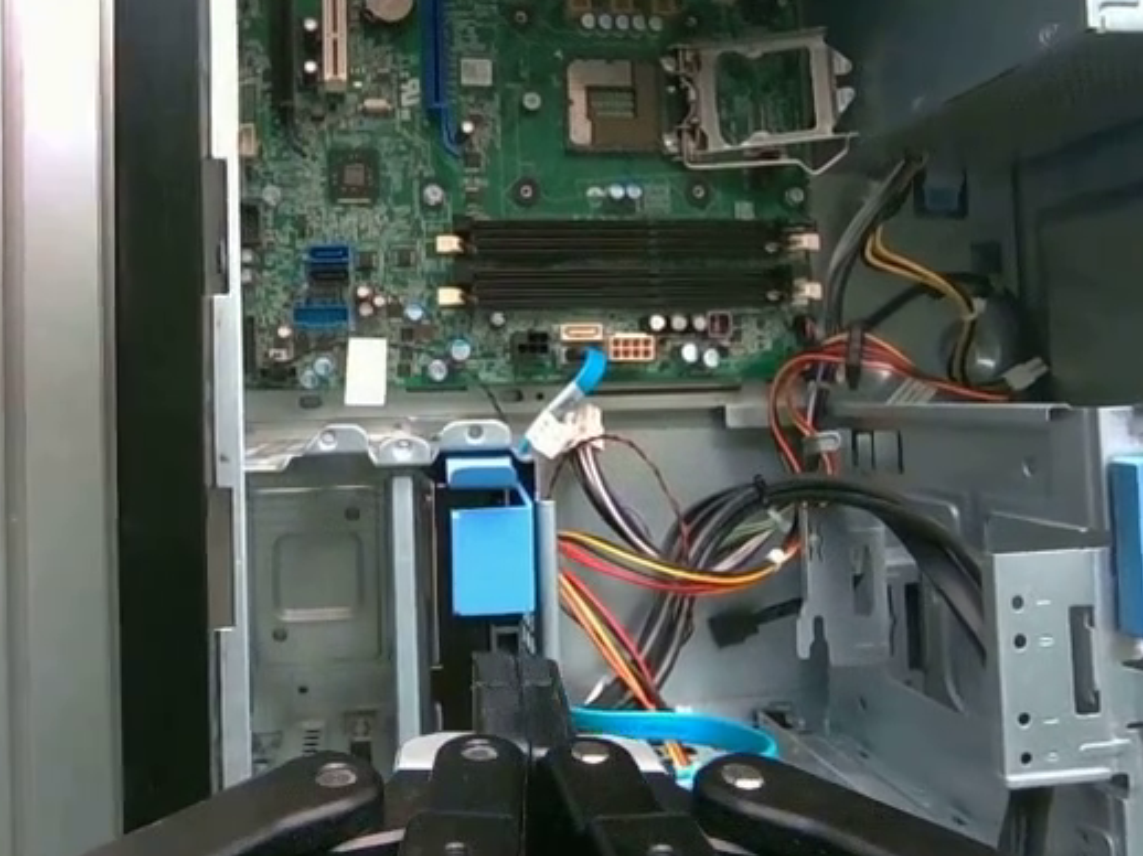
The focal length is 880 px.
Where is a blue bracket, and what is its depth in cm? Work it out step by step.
Location: (493, 539)
Edges: (487, 454), (497, 613)
Apparent size = √((497 − 487)² + (613 − 454)²) = 159 px
Actual size ≈ 4.0 cm
Depth = focal length × actual size ÷ apparent size = 880 × 4.0 ÷ 159 = 22.1 cm
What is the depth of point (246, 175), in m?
0.350
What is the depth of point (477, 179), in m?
0.361
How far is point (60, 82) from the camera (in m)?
0.363
